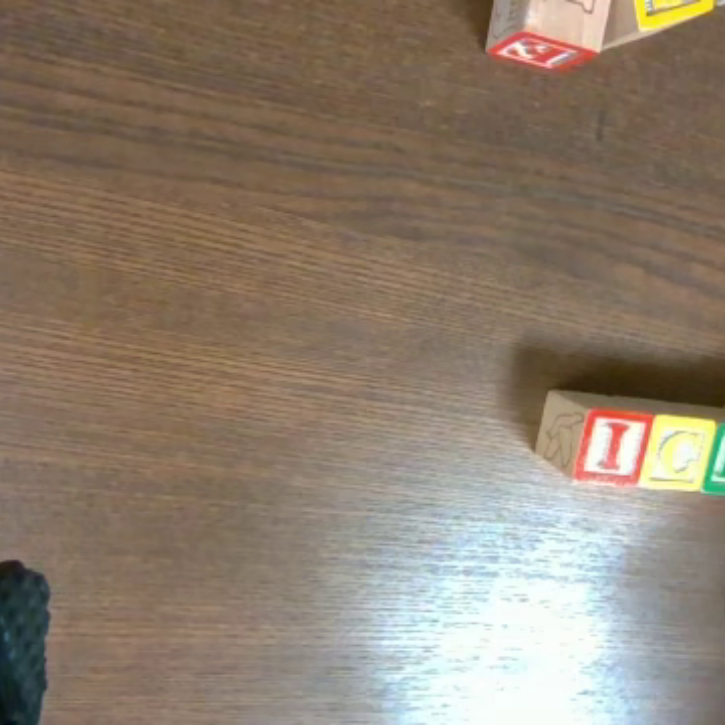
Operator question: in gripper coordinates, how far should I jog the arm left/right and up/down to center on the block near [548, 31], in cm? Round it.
Go 6 centimeters right and 8 centimeters up.

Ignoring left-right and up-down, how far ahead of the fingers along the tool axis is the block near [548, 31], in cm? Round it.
17 centimeters ahead.

